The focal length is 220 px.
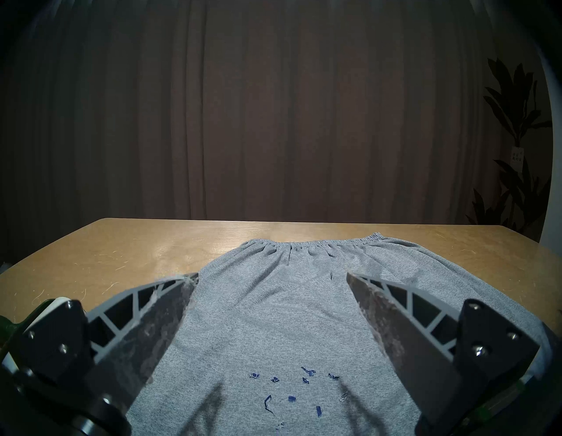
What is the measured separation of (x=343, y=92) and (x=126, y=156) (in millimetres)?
1171

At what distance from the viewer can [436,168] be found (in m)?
1.099

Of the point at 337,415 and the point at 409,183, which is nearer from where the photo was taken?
the point at 337,415

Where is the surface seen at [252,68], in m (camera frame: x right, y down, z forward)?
(-0.127, -0.730, 0.980)

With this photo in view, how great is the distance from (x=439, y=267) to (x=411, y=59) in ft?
3.948

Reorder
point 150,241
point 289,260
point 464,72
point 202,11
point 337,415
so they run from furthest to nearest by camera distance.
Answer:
point 464,72 > point 202,11 > point 150,241 > point 289,260 > point 337,415

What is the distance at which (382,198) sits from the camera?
1.155 m

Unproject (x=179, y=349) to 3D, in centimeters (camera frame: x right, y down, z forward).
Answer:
(-8.6, 11.6, 17.0)

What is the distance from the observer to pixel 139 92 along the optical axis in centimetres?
96.2

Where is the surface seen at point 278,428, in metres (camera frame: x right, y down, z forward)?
(0.000, 0.136, 0.114)

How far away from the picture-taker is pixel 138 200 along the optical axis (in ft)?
3.619

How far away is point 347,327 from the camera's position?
20.2 centimetres

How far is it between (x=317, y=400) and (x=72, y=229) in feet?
5.306

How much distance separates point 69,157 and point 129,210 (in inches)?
19.28

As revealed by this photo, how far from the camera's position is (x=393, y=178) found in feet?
3.677

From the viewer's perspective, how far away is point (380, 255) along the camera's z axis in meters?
0.334

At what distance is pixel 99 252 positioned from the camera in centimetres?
33.3

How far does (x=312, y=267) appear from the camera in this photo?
301 millimetres

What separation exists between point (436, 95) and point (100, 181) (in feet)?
6.248

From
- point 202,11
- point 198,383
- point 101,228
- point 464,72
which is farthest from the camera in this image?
point 464,72

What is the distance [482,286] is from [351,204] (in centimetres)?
94.5

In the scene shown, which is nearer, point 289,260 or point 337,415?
point 337,415

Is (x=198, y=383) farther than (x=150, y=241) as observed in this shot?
No
